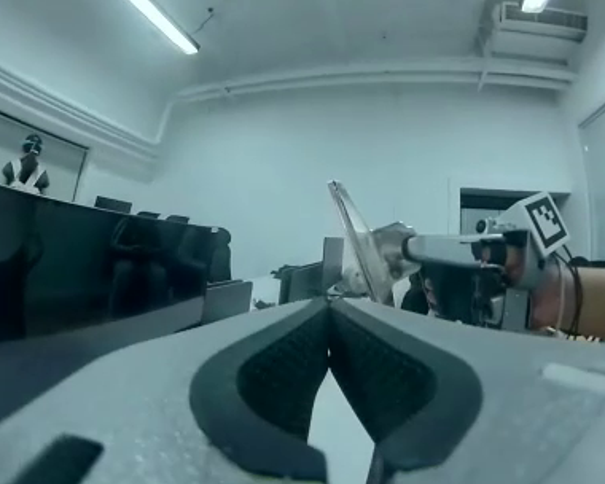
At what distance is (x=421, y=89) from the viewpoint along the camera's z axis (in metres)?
2.07

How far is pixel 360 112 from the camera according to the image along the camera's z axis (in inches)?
91.85

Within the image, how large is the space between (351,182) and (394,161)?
491 mm

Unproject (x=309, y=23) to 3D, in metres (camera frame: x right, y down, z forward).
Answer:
(0.023, -2.353, 1.932)

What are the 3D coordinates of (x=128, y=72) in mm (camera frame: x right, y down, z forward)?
(-2475, -2136, 2397)

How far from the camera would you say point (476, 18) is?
53.65 inches

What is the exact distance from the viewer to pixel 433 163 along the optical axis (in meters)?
2.05

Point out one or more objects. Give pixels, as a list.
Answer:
- plate (357, 242)

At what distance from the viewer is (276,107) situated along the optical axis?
2.74 m

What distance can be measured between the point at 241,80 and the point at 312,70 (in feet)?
3.10

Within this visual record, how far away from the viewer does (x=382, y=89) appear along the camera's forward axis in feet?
7.34

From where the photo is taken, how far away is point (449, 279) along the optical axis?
23.6 cm

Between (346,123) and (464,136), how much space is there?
4.184 ft

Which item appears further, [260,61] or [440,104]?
[260,61]

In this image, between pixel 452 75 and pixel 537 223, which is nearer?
pixel 537 223

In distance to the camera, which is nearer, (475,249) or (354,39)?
(475,249)

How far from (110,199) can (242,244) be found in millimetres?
2048

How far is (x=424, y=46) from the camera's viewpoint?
196.1cm
